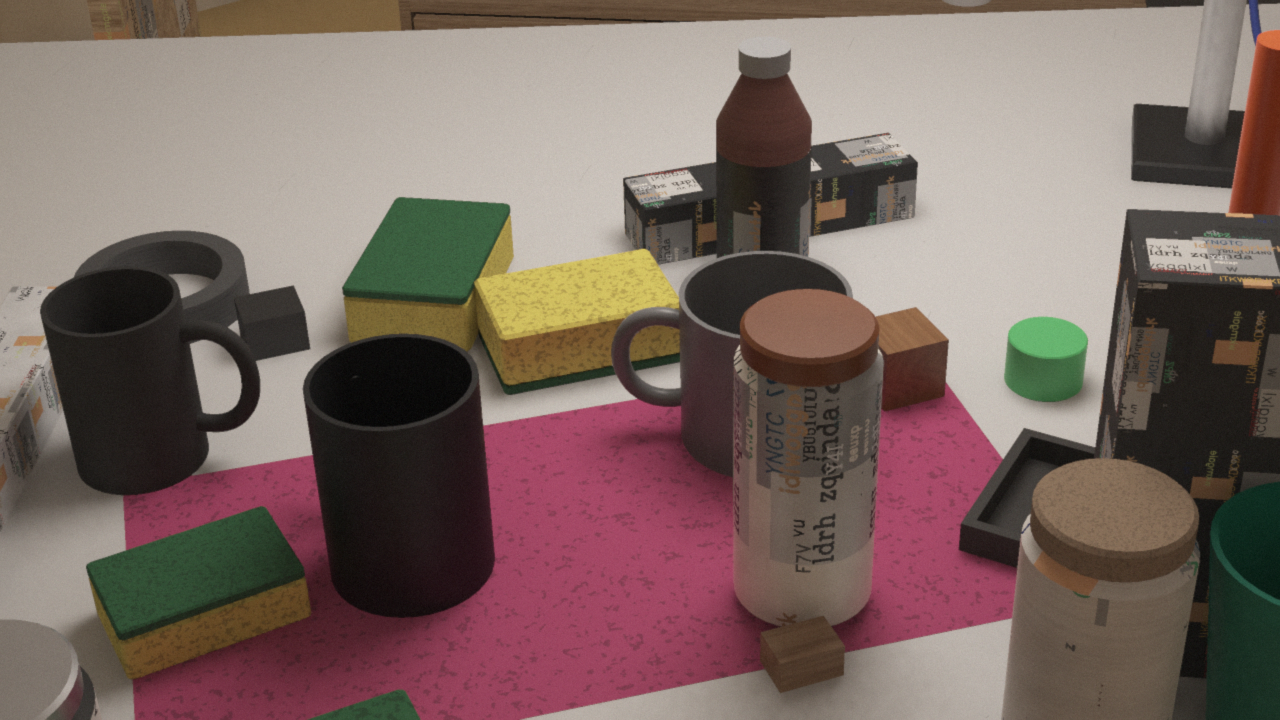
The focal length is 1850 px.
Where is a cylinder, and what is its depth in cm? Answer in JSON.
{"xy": [1045, 359], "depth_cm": 100.6}
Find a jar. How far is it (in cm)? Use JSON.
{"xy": [1102, 595], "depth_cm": 70.1}
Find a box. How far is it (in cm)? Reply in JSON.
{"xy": [838, 197], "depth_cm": 117.4}
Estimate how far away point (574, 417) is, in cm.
102.1
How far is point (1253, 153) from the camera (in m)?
0.90
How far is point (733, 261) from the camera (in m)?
0.99
